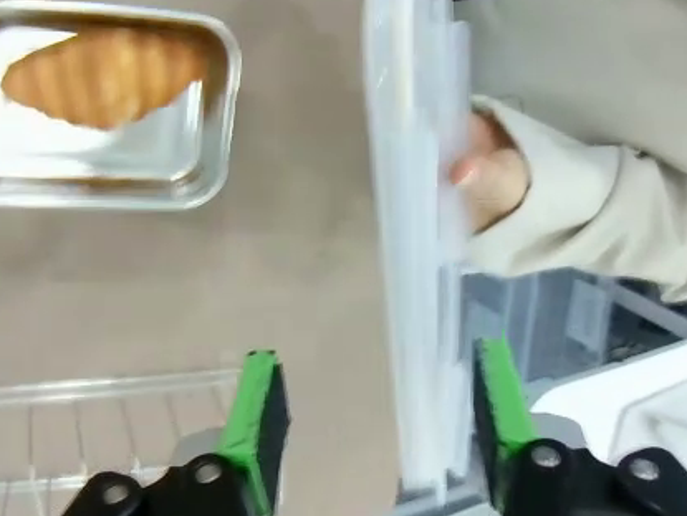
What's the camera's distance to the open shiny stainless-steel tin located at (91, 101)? ~354mm
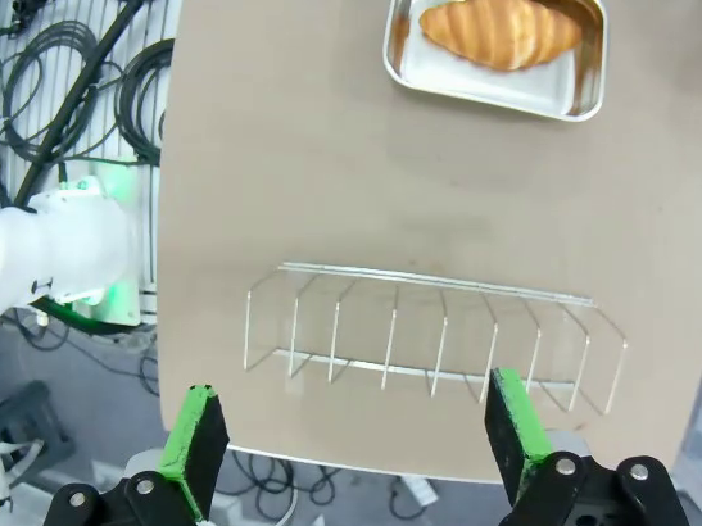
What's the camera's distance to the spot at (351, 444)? ~453mm
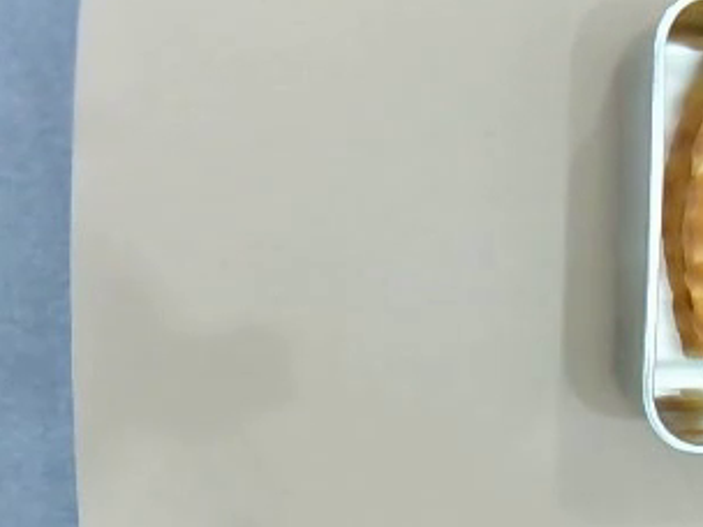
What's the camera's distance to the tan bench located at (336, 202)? ~348mm
